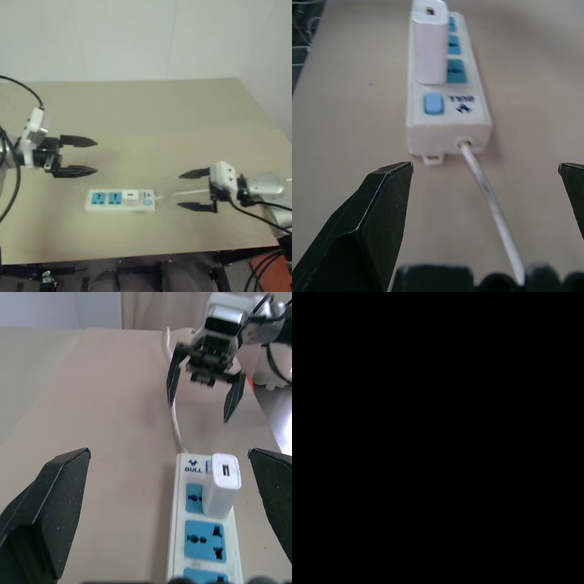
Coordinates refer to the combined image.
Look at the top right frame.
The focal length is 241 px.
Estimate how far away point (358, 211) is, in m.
0.062
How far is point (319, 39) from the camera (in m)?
0.262
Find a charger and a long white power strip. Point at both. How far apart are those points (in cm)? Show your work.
Charger: pixel (429, 41), depth ≈ 16.3 cm
Long white power strip: pixel (449, 118), depth ≈ 16.8 cm
Offset across the image ≈ 5.4 cm
Depth offset = 16.8 − 16.3 = 0.5 cm
Total distance = √(offset across the image² + depth offset²) = √(5.4² + 0.5²) = 5.4 cm
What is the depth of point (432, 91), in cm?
18.4
